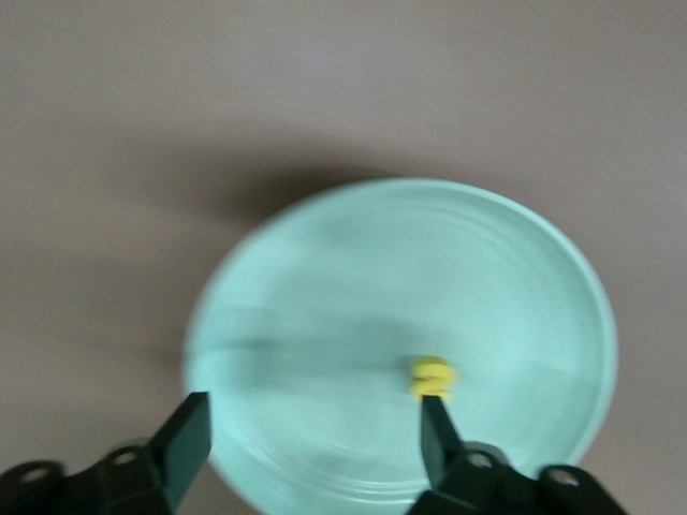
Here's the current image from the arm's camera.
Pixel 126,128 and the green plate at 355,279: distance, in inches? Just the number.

4.8

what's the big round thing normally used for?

it looks like a plate, which is normally used for serving or eating food.

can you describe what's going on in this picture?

a round, pale mint-green plate sits on a plain greyish-brown surface, with a small yellow object on it. two black gripper fingers reach in from the bottom edge. the picture is pretty blurry, and there's a soft shadow to the upper left of the plate.

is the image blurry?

yes, quite blurry

